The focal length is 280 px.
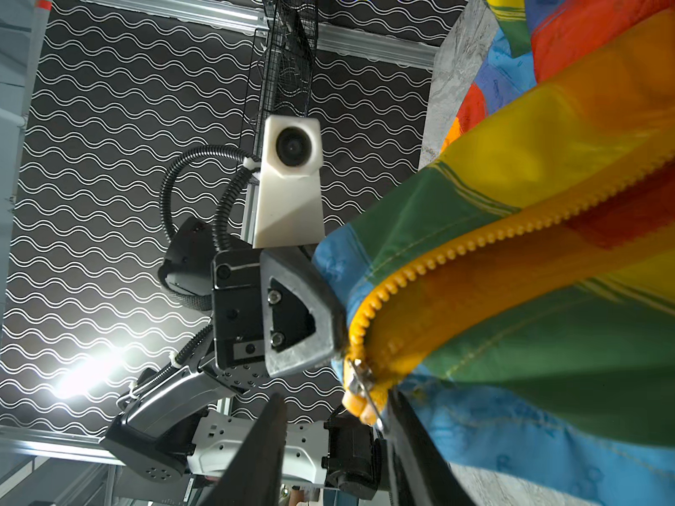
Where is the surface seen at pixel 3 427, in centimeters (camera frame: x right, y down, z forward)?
(-80.7, 39.4, 68.6)

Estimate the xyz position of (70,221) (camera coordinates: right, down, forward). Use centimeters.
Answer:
(-63.8, -7.1, 67.1)

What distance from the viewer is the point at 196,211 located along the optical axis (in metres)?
0.694

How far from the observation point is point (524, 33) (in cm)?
25.7

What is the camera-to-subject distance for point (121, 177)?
2.217 feet

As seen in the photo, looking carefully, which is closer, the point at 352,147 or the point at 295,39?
the point at 295,39

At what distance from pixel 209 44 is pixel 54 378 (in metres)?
0.851

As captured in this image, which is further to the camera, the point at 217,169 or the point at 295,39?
the point at 217,169

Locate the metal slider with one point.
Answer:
(359,386)

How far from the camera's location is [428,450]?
0.225ft

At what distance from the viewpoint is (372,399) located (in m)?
0.087

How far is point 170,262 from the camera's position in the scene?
0.220 m

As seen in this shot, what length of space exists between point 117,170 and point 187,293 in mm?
642

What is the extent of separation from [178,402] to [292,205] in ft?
0.876

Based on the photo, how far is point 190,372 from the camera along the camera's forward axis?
0.293 metres

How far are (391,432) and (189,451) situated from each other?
0.428 metres

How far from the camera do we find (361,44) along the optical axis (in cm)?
68.8
